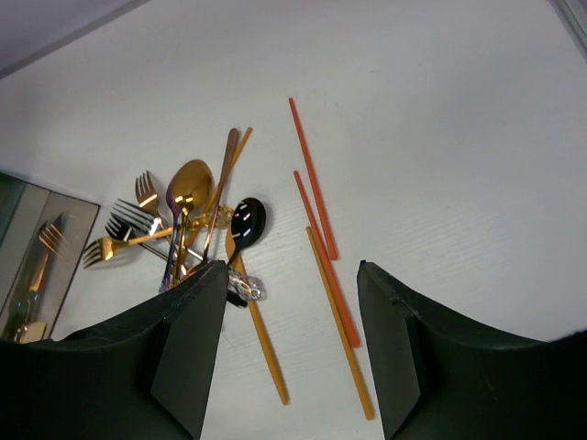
How far apart are the black spoon at (248,220) and the gold spoon at (190,184) in real space, point to point (centimetres)?
Answer:
~8.6 cm
How far apart are pixel (303,379) and the gold fork at (38,273) in real space, point to point (centimetres)?
Answer:
~36.1 cm
How far apart are pixel (375,164) and pixel (140,219) in real space, point to point (centimetres)?
Answer:
~27.1 cm
How far apart are pixel (137,313) and pixel (117,120) in real space, point to point (centimetres)?
Answer:
~45.0 cm
How far apart are pixel (505,329) and pixel (131,125) in real space, point to point (centimetres)?
Answer:
~47.1 cm
Which one's further back, pixel (375,164) or the gold fork at (38,273)?
Answer:
the gold fork at (38,273)
In this image, which is closer: pixel (505,329) or the gold spoon at (190,184)?
Answer:
pixel (505,329)
